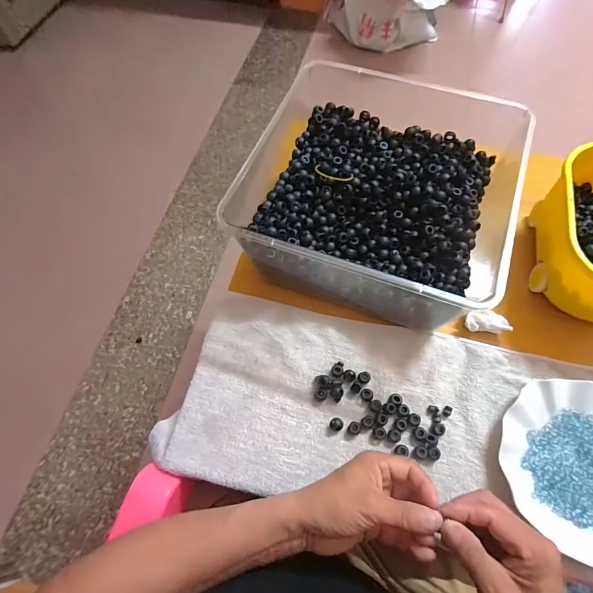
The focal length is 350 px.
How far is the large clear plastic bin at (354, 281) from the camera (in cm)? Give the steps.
Endpoints: (218, 203), (509, 267)
True size: about 40.3 cm
Apparent size = sqrt((509 - 218)^2 + (267 - 203)^2) = 298 px
Depth = focal length * true size / apparent size = 350 * 40.3 / 298 = 47.3 cm
